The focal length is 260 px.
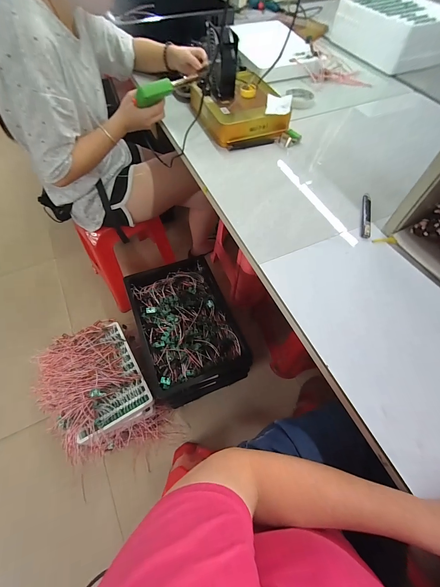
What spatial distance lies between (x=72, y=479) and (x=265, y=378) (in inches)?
31.30

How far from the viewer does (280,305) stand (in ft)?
1.473

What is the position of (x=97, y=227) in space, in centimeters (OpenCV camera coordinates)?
(-40.9, -22.0, 88.3)

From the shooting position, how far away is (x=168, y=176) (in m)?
0.872

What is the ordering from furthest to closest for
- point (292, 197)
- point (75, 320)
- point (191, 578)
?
point (75, 320), point (292, 197), point (191, 578)

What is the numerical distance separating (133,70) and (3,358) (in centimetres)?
136.4

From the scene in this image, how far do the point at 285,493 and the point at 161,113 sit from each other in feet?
2.608

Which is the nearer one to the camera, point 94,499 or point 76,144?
point 76,144

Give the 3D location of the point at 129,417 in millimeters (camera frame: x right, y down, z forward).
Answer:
(-299, 410, 872)

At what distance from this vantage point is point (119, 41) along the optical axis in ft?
2.422

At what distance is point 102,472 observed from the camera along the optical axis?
0.930m

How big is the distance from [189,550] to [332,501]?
173mm

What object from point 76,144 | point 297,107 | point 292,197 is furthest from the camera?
point 297,107

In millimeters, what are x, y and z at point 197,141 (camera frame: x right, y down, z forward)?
(-54, -367, 638)

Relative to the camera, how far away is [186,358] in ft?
2.741

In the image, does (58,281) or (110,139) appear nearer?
(110,139)

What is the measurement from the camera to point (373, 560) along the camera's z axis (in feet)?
1.373

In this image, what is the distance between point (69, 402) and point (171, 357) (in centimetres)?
35.2

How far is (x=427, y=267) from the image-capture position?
0.458 m

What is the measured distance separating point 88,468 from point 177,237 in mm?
1121

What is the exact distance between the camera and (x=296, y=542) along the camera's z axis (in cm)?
22.4

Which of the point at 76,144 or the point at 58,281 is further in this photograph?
the point at 58,281

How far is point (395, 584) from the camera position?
39.7 centimetres
